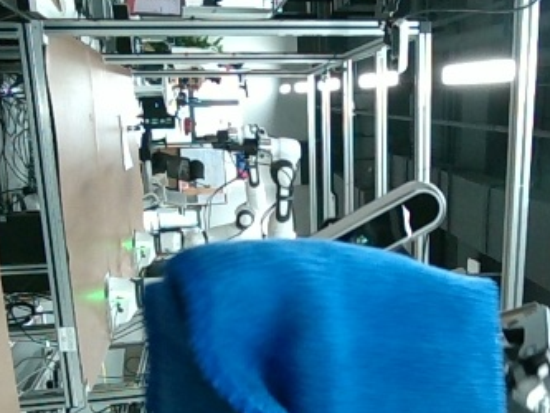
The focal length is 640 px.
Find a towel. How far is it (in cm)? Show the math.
Location: (299, 346)
Edge pixels: (147, 395), (504, 404)
Size in the image = √((504 - 147)² + (404 - 395)²) = 357 px
True size ≈ 9.4 cm
Depth = focal length × true size / size in the image = 640 × 9.4 / 357 = 16.9 cm
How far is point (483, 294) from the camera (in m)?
0.18
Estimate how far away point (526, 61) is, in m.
1.38
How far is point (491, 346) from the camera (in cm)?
17.3
